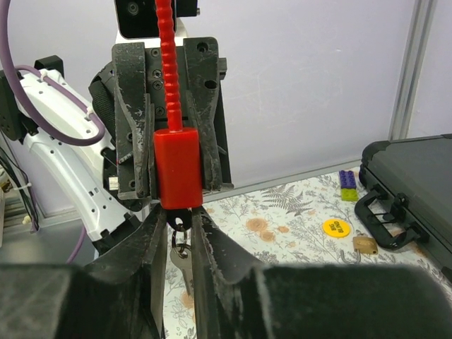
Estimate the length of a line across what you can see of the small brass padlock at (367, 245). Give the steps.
Actual size: about 3.8 cm
Opposite edges: (354, 245), (376, 245)
Size in pixels = 376 - 354 = 22 px
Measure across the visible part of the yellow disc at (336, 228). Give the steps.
Actual size: about 5.0 cm
Opposite edges: (323, 228), (349, 228)
Size in pixels = 349 - 323 = 26 px
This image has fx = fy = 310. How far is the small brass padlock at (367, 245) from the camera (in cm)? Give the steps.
Distance = focal length * actual size / size in pixels = 310 * 3.8 / 22 = 53.5 cm
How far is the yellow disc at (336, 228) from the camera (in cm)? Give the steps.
Distance = focal length * actual size / size in pixels = 310 * 5.0 / 26 = 59.6 cm
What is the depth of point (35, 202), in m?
0.790
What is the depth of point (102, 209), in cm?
47.4
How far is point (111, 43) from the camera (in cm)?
64.7
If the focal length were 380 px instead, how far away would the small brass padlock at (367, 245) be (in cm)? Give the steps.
Distance = focal length * actual size / size in pixels = 380 * 3.8 / 22 = 65.6 cm
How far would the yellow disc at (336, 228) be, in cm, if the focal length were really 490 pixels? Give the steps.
Distance = focal length * actual size / size in pixels = 490 * 5.0 / 26 = 94.2 cm
